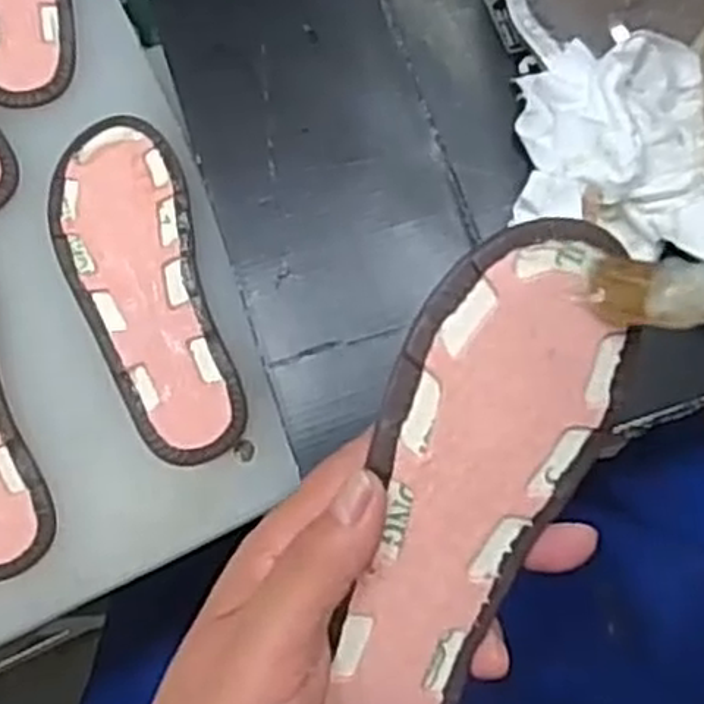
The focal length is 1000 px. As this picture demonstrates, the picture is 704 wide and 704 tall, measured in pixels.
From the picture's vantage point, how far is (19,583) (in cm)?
46.2

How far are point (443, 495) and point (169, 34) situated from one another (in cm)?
34.0

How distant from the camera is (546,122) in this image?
1.616ft

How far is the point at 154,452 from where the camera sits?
47.3 cm

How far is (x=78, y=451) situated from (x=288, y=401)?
0.102 metres

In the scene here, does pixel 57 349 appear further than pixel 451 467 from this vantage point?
Yes

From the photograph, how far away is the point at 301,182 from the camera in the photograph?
50.3 cm

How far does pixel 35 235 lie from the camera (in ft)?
1.614

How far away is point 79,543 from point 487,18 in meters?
0.335

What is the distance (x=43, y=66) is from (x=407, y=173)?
198mm

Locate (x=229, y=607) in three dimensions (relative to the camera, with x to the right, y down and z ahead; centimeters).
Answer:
(-3.5, 7.3, 28.9)

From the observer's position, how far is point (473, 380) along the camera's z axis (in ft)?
0.933

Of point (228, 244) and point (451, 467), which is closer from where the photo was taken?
point (451, 467)

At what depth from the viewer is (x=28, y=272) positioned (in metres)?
0.487

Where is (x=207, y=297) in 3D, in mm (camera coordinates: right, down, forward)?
(-71, -27, 486)

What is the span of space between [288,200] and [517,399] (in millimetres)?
246

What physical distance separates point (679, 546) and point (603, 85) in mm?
226

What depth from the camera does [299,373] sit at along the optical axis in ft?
1.608

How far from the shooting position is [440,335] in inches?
11.09

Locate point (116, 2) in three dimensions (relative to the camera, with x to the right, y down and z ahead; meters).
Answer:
(-0.129, -0.192, 0.539)
